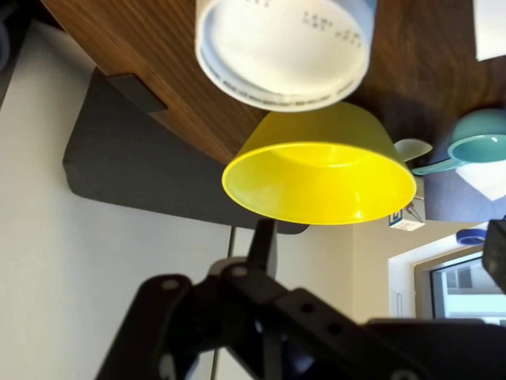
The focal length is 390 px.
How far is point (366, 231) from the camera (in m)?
1.799
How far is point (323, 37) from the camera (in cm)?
13.6
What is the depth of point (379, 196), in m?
0.402
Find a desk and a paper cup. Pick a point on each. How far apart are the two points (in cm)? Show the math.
Desk: at (159, 45), depth ≈ 29.0 cm
Paper cup: at (285, 50), depth ≈ 14.3 cm
Offset in the image plane ≈ 11.8 cm
Depth offset = 29.0 − 14.3 = 14.7 cm
Straight-line distance = √(offset in the image plane² + depth offset²) = √(11.8² + 14.7²) = 18.9 cm
